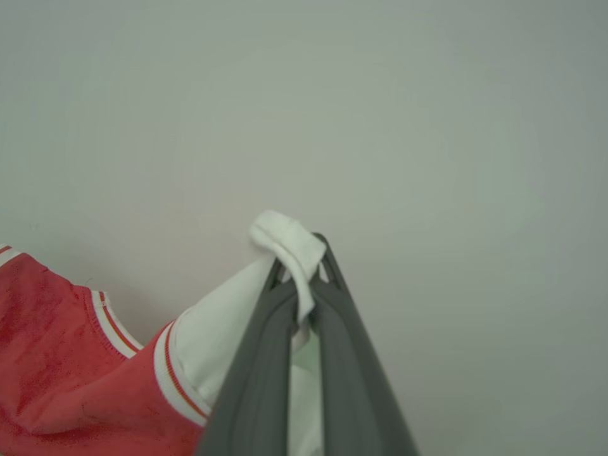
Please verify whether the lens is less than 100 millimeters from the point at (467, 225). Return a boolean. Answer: False
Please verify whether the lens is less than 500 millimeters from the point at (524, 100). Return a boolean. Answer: True
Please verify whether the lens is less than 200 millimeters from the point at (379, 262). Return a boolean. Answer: False
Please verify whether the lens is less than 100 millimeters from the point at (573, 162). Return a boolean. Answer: False
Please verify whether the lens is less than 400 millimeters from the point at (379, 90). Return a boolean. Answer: True
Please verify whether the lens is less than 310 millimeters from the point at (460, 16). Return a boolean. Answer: True
